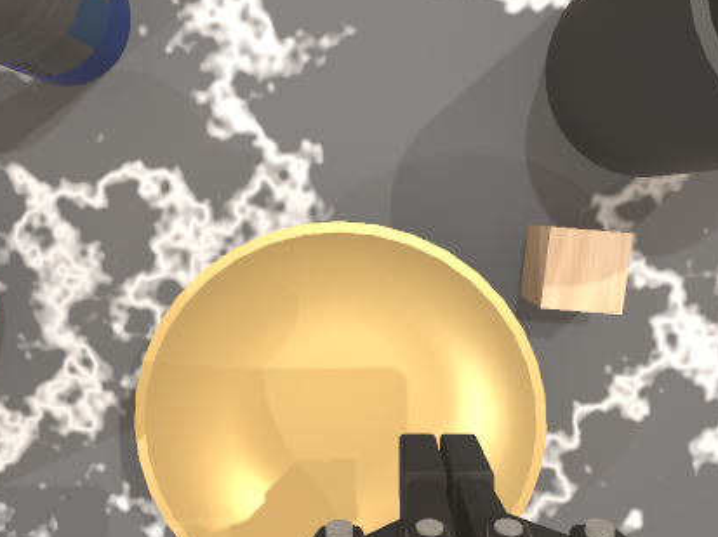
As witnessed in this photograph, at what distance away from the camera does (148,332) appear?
0.654ft

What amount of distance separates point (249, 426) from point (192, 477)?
0.024 meters

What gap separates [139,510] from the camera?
20.6cm

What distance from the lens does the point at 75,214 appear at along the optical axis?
0.196 metres

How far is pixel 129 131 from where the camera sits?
0.630ft

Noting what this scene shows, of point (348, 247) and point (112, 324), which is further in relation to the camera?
point (112, 324)

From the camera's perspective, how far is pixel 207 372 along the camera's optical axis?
0.622 ft

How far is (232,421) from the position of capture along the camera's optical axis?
196mm

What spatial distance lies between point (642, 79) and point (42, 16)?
14.3cm

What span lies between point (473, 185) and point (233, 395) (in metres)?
0.106

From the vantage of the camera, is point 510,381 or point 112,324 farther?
point 112,324

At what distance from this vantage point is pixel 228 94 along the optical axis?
190 millimetres

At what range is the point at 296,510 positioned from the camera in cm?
19.7

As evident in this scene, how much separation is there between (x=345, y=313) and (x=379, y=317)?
12 millimetres

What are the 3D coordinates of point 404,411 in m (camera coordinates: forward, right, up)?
(0.196, 0.015, -0.049)

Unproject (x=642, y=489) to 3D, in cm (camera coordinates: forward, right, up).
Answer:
(20.1, 9.9, -7.8)
